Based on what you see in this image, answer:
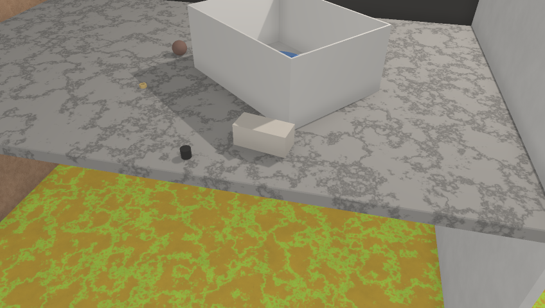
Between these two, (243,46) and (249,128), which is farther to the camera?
(243,46)

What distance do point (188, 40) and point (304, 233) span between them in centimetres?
77.0

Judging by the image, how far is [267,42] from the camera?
1.25 metres

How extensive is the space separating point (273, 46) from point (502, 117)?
65.1cm

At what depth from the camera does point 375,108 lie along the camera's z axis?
3.162 ft

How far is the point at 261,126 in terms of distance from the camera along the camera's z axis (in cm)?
81.4

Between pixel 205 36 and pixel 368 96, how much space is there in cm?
42.8

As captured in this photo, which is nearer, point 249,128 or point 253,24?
point 249,128

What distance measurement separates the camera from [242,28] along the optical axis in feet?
3.81

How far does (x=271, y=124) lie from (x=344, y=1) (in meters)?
0.83

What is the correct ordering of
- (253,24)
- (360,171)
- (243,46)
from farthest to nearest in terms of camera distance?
(253,24)
(243,46)
(360,171)

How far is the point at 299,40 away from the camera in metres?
1.19

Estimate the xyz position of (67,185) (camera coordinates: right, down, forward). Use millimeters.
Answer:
(-831, 129, 1662)

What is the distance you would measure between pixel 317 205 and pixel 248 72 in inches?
13.91

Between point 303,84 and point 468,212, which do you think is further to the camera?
point 303,84

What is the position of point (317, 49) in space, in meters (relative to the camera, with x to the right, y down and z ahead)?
(0.090, -0.208, 0.815)

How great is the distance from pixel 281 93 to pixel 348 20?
317mm

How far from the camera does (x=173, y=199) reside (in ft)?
5.27

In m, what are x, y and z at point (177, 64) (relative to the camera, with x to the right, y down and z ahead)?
(-0.266, -0.250, 1.141)

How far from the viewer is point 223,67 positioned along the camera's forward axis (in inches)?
39.33

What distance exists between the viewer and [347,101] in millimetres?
966

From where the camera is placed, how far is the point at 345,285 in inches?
51.27

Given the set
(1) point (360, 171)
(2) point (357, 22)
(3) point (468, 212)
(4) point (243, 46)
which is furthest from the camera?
(2) point (357, 22)
